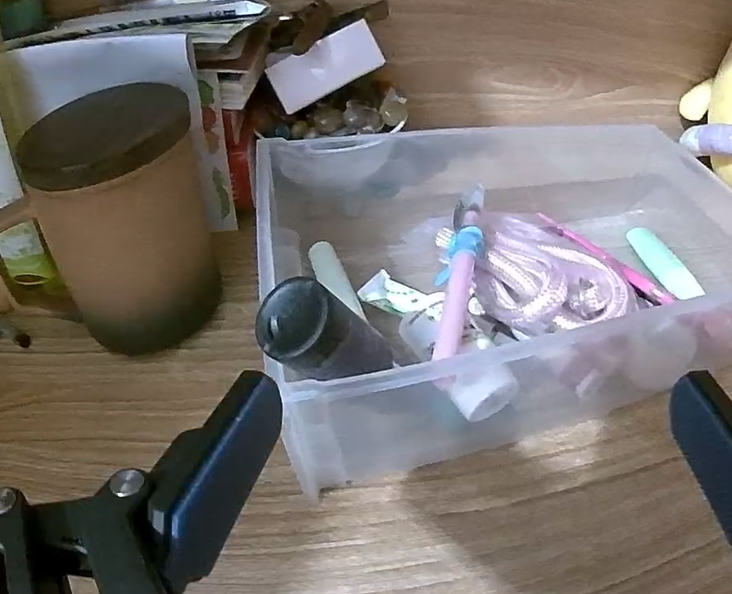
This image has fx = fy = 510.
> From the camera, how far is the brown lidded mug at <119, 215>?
Around 7.7 inches.
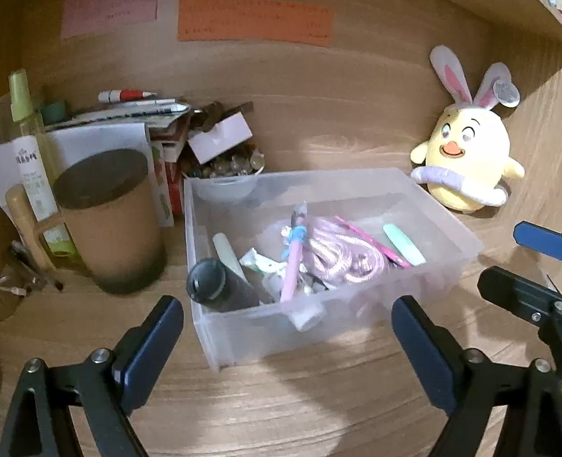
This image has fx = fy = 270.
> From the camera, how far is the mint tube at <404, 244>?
Around 11.9 inches.
